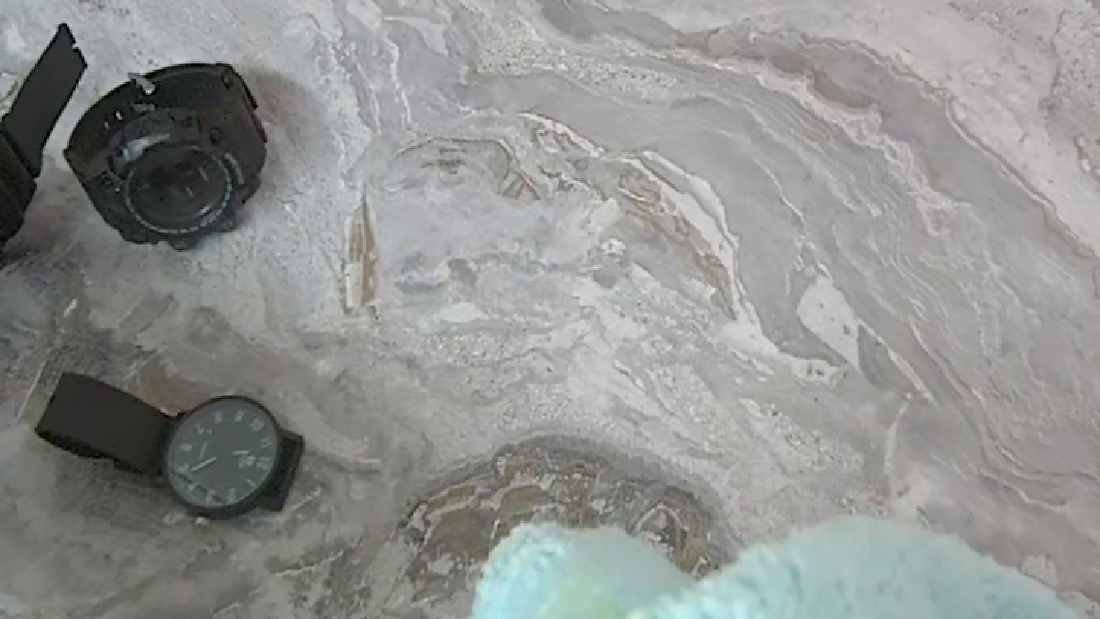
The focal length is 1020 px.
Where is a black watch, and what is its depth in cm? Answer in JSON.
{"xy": [226, 453], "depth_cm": 36.2}
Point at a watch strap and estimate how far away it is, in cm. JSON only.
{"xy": [93, 421], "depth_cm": 35.2}
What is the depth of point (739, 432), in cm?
37.0
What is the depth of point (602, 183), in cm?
42.7
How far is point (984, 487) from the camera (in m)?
0.36
